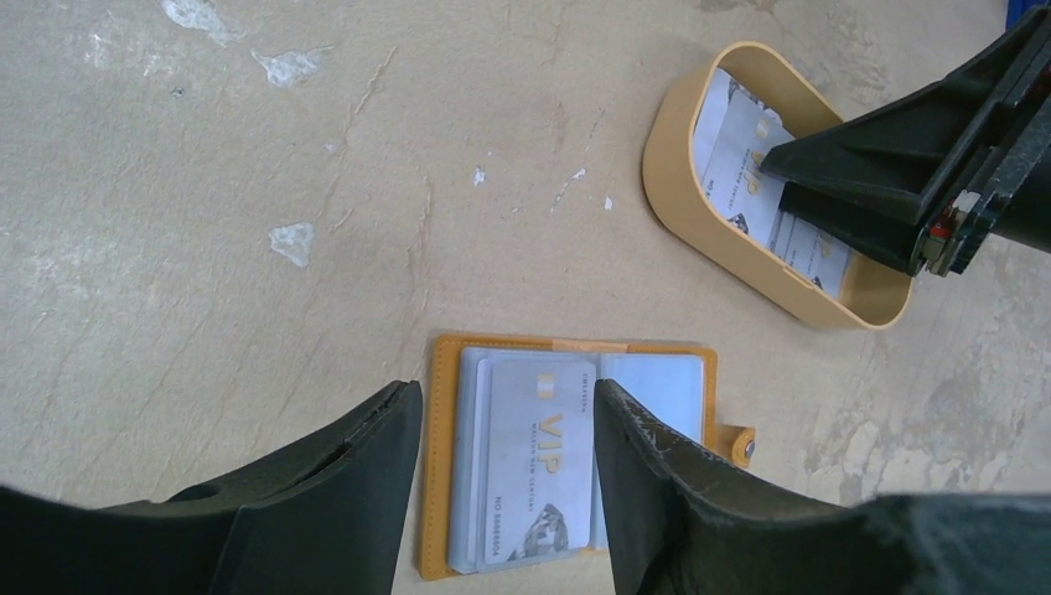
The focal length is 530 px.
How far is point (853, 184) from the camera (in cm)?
25.2
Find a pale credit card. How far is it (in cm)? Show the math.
Position in the image: (542, 422)
Edge pixels: (536, 558), (542, 361)
Apparent span = √((542 - 536)² + (558 - 361)²) = 197 px
Actual span ≈ 8.6 cm
Distance from the camera = focal length · actual span / apparent span = 530 · 8.6 / 197 = 23.1 cm
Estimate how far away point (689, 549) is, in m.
0.062
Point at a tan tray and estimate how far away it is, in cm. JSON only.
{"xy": [874, 296], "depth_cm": 33.5}
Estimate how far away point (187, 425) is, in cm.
19.0
